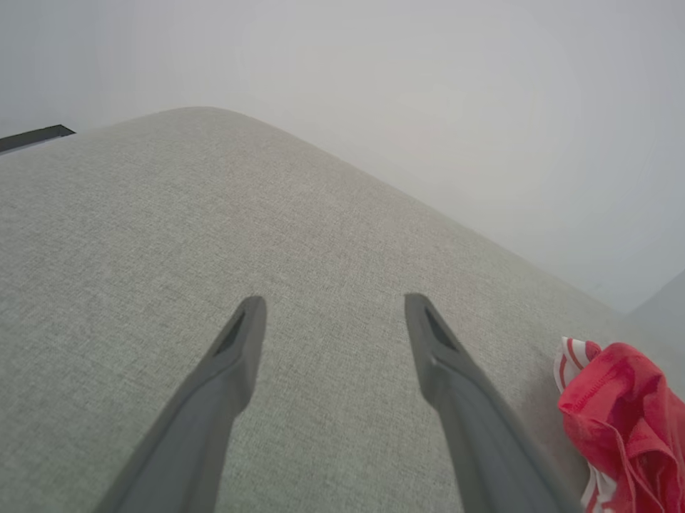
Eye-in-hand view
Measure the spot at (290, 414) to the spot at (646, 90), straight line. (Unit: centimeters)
68.5 cm

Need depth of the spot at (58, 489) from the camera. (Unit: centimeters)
13.5 cm

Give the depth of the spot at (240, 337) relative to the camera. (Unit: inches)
3.5 in

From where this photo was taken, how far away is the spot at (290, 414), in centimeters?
18.8 cm

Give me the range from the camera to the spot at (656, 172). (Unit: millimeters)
584 mm

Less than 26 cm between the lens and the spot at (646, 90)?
No

